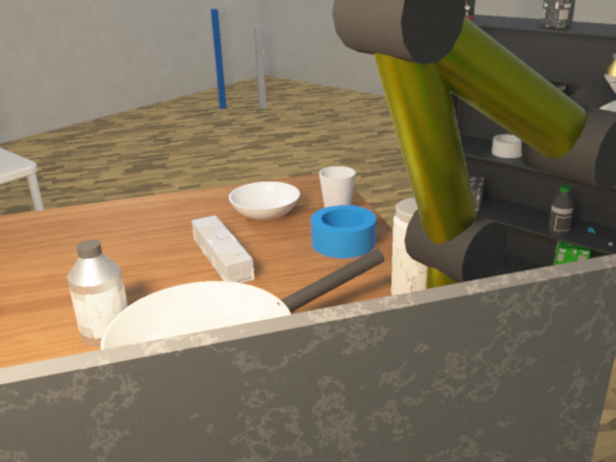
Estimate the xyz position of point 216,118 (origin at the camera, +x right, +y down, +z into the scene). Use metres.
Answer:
(-0.595, -0.725, 4.074)

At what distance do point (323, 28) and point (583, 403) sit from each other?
14.155 ft

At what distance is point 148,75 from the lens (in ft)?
14.364

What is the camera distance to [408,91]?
0.561m

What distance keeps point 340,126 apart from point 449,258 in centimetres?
323.4

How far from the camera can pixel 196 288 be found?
902 millimetres

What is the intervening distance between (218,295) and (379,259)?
236mm

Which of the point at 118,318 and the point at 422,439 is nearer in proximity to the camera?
the point at 422,439

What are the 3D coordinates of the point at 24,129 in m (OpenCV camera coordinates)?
(-1.722, -0.617, 3.825)

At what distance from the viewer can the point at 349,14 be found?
53.6cm

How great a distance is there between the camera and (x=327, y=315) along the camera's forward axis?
0.526 m

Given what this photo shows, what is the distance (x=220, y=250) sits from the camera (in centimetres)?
100.4

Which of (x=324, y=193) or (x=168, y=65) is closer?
(x=324, y=193)

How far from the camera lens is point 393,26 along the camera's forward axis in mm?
501

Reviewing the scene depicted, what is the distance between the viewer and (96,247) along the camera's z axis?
0.811 metres

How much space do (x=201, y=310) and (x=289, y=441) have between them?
372 mm

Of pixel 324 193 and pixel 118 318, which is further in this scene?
pixel 324 193

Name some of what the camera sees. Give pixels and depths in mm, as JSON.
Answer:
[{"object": "bottle", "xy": [95, 292], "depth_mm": 811}, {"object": "bowl", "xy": [264, 199], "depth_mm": 1256}]
